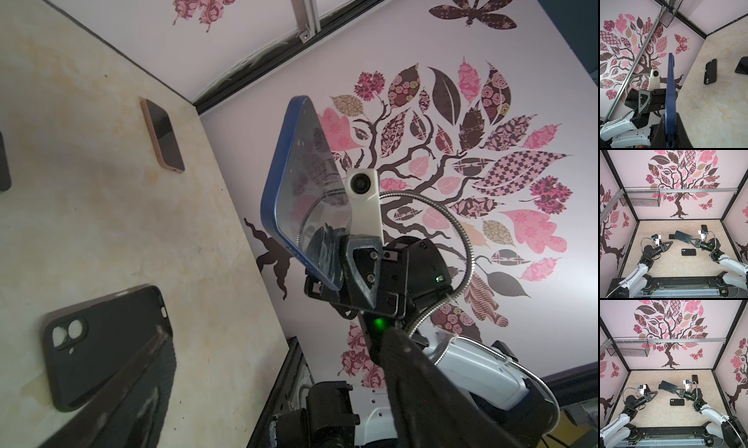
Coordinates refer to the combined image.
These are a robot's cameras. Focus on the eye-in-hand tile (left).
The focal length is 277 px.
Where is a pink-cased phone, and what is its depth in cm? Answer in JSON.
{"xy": [163, 136], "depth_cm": 56.3}
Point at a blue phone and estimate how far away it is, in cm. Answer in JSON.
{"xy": [304, 195], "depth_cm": 14.1}
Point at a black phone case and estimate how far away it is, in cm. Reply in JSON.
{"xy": [107, 346], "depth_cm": 28.7}
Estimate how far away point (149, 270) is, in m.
0.389
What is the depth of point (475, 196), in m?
0.707
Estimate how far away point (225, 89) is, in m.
0.881
